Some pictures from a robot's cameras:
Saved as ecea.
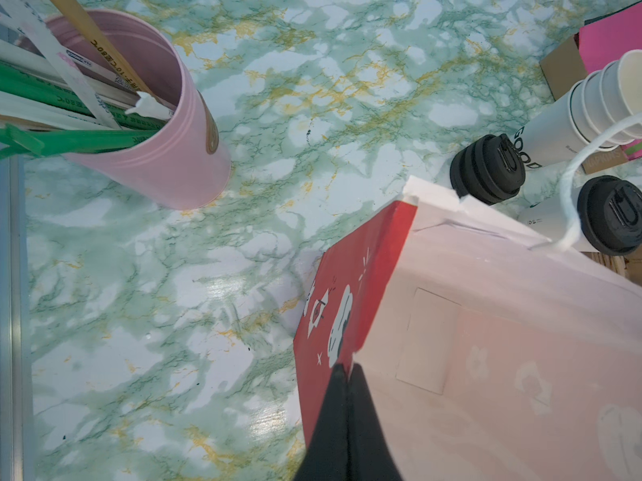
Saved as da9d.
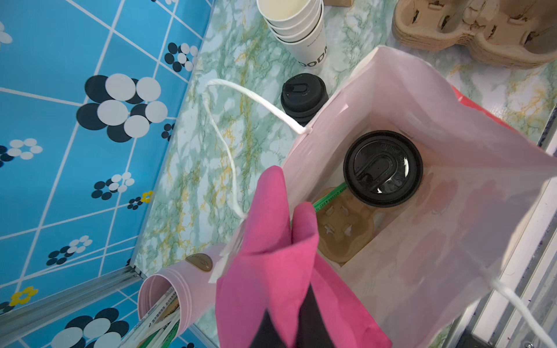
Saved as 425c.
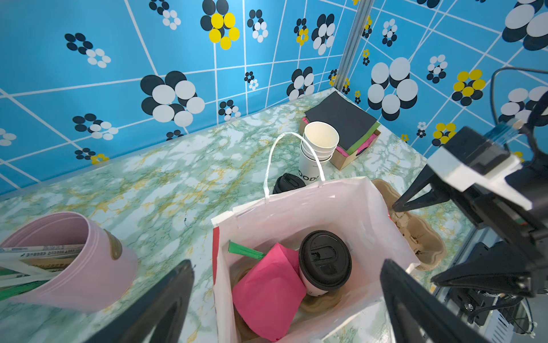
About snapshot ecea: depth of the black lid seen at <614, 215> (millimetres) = 269
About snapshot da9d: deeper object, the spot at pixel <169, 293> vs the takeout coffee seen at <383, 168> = spot at pixel <169, 293>
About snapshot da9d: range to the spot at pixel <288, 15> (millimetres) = 261
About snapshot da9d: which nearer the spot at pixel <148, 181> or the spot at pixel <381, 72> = spot at pixel <381, 72>
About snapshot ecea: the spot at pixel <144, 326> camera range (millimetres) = 326
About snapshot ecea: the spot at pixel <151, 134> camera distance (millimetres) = 207
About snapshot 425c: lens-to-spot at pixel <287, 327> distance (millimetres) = 288
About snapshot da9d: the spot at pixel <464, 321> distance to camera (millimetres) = 309
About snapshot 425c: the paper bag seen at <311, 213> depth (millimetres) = 315
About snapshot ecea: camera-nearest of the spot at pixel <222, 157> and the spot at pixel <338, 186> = spot at pixel <222, 157>
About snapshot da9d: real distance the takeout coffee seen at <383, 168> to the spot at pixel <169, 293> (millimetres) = 431
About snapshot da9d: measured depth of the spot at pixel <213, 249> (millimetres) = 435
